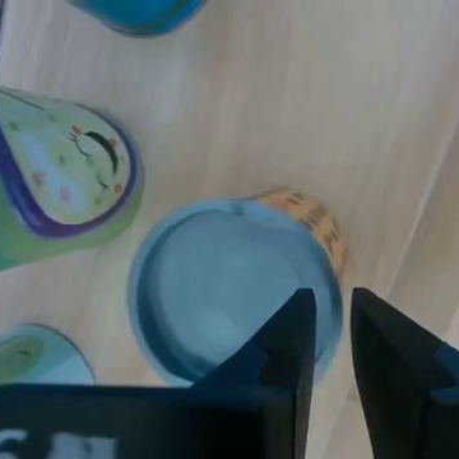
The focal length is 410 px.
If the photo were a map with north at the top, would the green can at (12, 180) be south of the pale blue can at (125, 19)? yes
If this image loads line by line from the bottom up, which of the pale blue can at (125, 19) or the green can at (12, 180) appears on screen first? the green can
Would it be a mistake to describe the green can at (12, 180) as being to the right of the pale blue can at (125, 19) in this photo? yes
If a vertical line is drawn on the image halfway between the pale blue can at (125, 19) and the green can at (12, 180), is the pale blue can at (125, 19) to its left or right? right
